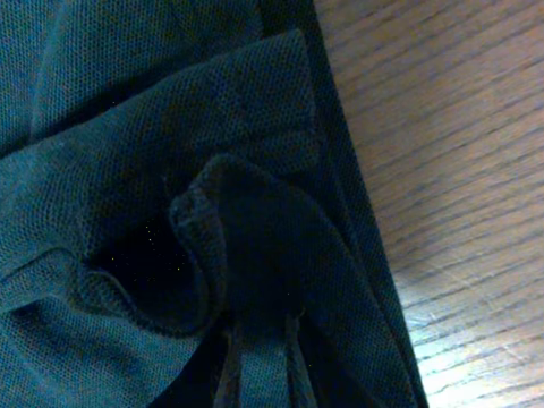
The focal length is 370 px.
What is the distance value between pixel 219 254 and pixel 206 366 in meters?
0.035

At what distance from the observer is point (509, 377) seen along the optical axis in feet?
0.326

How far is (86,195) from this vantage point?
9.3 cm

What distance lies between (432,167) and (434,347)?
49 millimetres

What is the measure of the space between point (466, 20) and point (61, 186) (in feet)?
0.349

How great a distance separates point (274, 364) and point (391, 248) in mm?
45

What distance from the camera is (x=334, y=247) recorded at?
9.3 centimetres

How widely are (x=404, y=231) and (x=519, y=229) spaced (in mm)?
27

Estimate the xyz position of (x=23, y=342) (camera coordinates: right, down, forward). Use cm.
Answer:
(-7.5, 4.2, 10.8)

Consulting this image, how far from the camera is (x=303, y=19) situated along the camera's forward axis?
0.086 meters

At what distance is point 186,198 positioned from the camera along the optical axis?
0.092 m

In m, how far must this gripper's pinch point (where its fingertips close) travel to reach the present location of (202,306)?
0.018

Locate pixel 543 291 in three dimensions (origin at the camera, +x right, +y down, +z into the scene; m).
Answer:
(0.068, 0.022, 0.094)

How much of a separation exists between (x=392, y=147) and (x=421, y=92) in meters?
0.014

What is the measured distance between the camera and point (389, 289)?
0.096m

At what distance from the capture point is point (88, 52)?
89 mm

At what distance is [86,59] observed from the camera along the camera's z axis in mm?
90

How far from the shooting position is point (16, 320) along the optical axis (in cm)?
10.7

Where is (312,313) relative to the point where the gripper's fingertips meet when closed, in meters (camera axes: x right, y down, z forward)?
(0.014, -0.006, 0.002)

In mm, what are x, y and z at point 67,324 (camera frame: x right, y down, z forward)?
(-61, 36, 107)

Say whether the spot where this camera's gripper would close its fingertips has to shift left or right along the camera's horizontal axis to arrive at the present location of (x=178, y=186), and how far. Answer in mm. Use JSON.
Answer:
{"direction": "left", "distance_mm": 21}
